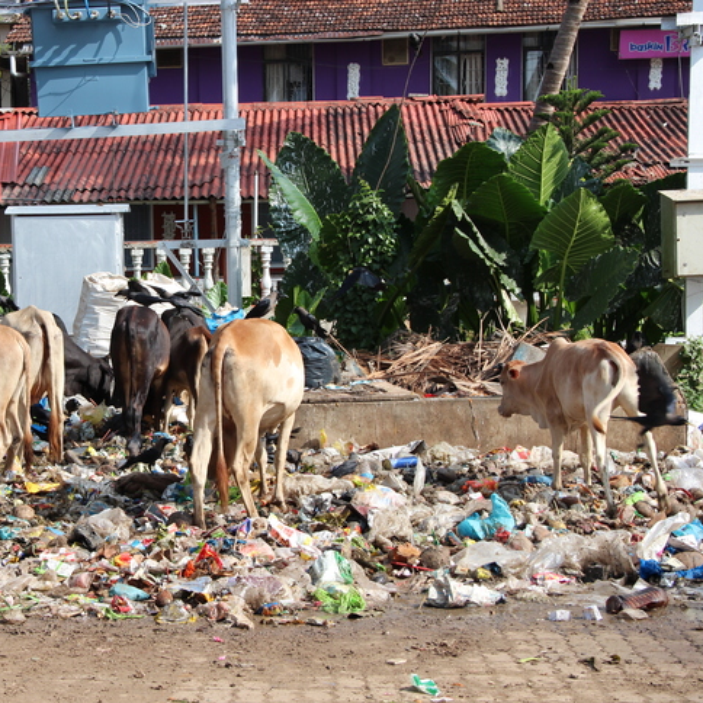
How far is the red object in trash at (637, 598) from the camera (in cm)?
648.0
